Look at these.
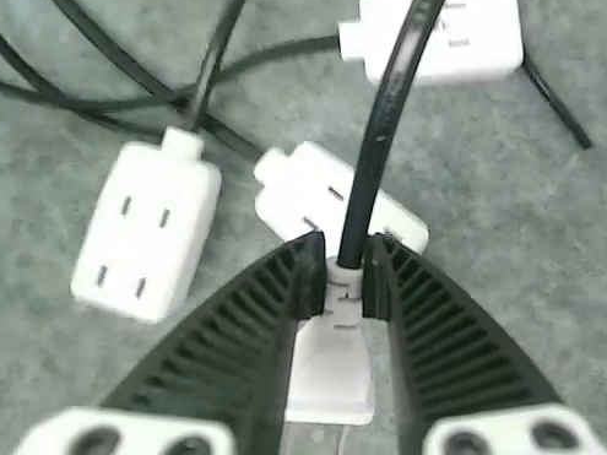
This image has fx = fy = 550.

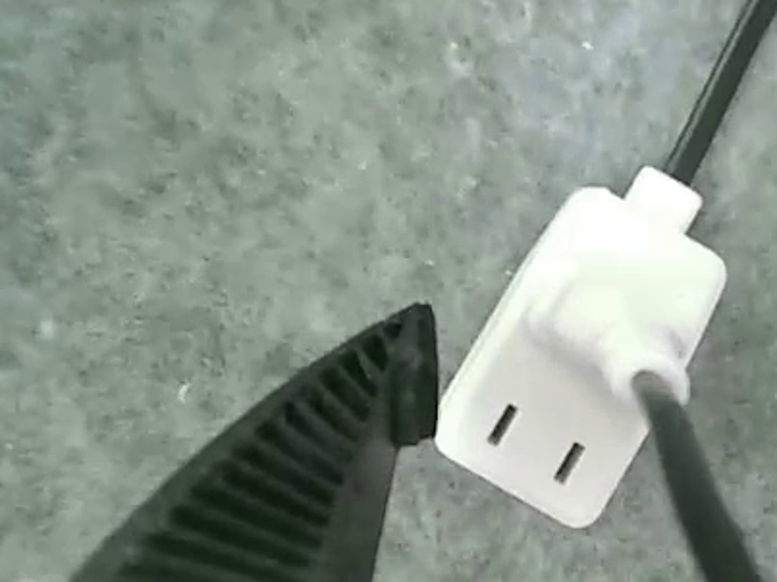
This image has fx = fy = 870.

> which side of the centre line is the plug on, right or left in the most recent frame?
Right.
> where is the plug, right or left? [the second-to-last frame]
Left.
